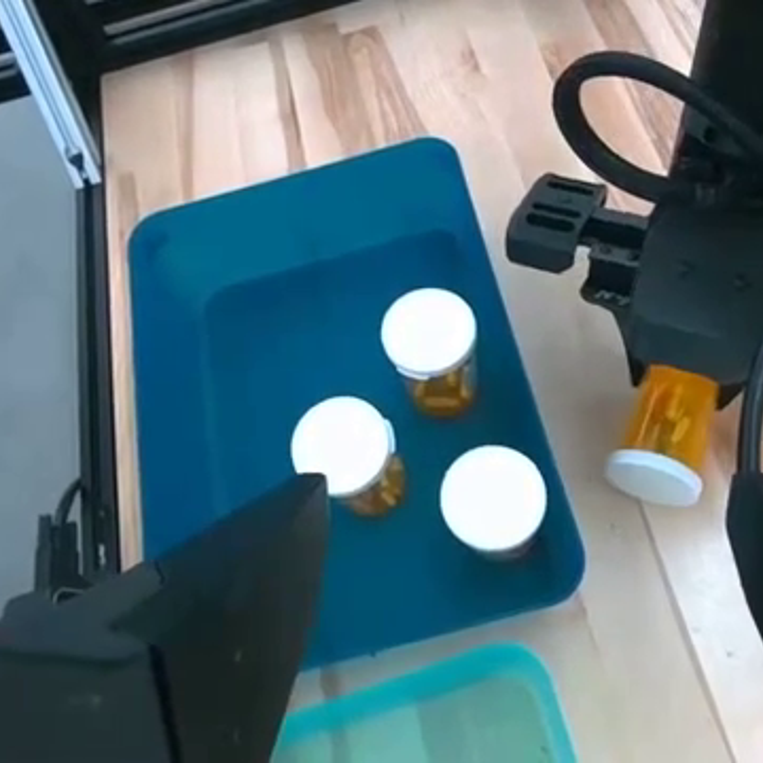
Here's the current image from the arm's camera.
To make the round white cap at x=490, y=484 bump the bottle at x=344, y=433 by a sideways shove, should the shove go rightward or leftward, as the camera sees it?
leftward
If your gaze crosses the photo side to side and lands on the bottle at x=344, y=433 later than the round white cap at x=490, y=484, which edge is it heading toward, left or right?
left
